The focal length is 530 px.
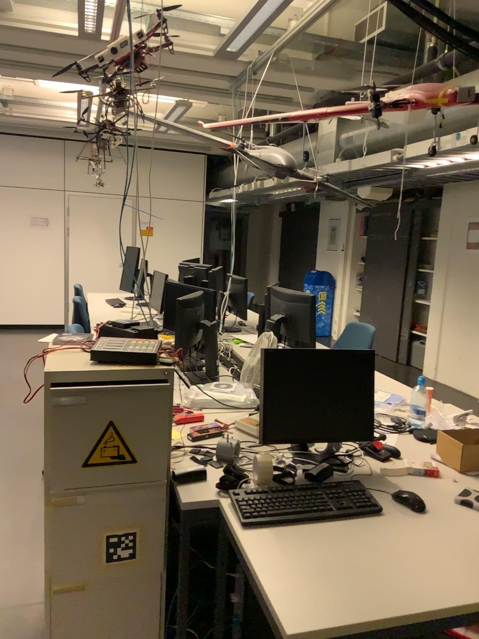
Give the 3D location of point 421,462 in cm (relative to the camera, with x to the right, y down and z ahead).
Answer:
(70, 57, 203)

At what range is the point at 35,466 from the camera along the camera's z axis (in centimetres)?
348

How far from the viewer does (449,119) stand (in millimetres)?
3305

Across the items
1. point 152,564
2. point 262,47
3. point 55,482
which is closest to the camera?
point 55,482

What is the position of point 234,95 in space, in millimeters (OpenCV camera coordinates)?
(-32, -1703, 4152)

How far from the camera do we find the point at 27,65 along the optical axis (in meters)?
4.08

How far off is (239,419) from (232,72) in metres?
2.87

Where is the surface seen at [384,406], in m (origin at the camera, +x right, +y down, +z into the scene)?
(0.74, 0.48, 2.68)

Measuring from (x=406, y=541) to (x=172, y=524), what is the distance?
85cm

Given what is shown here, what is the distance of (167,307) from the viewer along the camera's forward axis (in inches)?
123

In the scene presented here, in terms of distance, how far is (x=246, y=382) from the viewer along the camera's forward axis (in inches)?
109

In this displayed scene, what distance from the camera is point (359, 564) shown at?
137cm

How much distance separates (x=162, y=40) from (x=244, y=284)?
246cm

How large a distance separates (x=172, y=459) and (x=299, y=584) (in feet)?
2.54

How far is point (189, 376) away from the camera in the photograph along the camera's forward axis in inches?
110

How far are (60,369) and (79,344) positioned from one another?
22 centimetres

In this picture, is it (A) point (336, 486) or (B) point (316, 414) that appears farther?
(B) point (316, 414)

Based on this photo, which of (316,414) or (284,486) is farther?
(316,414)

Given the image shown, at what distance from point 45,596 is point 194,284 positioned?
243cm

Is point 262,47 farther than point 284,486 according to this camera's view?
Yes

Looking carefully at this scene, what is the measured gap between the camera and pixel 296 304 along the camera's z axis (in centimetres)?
316

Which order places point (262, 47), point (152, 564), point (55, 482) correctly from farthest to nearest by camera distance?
1. point (262, 47)
2. point (152, 564)
3. point (55, 482)

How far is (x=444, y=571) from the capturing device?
1.36 meters
